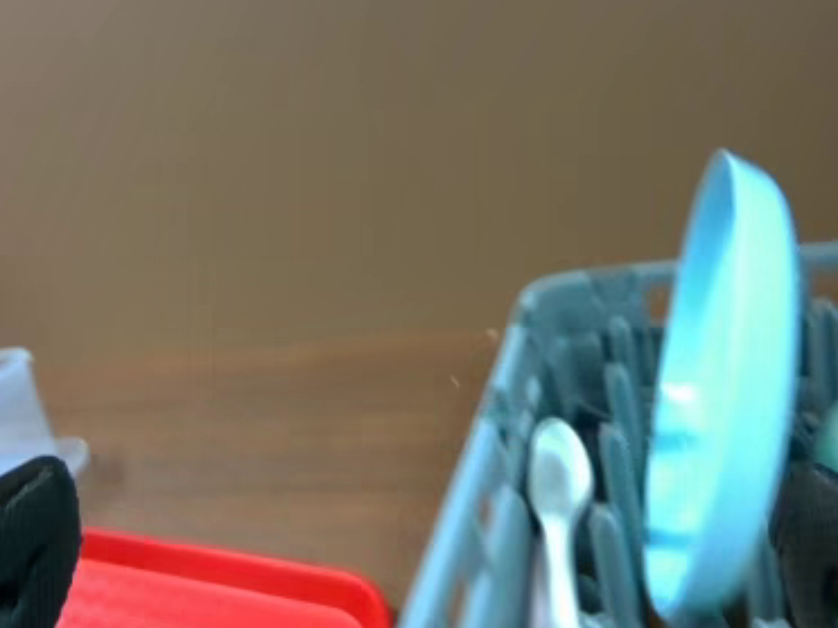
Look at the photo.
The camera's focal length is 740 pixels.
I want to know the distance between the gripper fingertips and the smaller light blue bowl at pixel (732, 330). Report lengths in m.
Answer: ~0.163 m.
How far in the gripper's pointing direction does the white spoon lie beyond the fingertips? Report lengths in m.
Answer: ~0.208 m.
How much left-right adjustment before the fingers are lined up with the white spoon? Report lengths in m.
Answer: 0.065 m to the right.
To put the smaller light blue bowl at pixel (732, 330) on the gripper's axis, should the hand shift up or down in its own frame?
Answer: Down.
